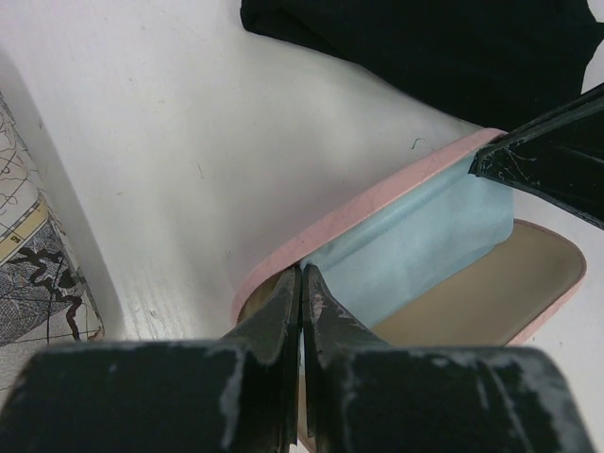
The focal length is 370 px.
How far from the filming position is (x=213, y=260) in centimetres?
17.7

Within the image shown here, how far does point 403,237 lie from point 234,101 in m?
0.109

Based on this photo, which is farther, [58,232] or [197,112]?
[197,112]

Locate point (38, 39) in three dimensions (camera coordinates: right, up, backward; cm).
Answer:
(-12.5, 8.7, -16.9)

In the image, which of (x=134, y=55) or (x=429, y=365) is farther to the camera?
(x=134, y=55)

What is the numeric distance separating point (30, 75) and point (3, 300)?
0.106 m

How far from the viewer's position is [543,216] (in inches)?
9.05

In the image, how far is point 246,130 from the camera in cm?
18.9

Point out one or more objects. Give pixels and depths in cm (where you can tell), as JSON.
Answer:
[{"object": "light blue cloth", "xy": [425, 236], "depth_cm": 18.0}, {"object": "grey patterned glasses case", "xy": [28, 283]}]

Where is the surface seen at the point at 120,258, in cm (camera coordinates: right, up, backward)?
(-8.5, -1.5, -16.6)

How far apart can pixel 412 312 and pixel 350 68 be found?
0.138 m

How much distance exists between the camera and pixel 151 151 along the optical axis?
0.576ft

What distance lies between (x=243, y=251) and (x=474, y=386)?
0.156m

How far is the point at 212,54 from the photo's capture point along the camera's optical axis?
7.45 inches

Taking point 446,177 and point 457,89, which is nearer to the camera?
point 446,177

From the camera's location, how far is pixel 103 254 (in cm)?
16.5

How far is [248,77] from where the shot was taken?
0.192 meters

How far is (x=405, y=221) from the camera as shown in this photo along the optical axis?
17.3 cm
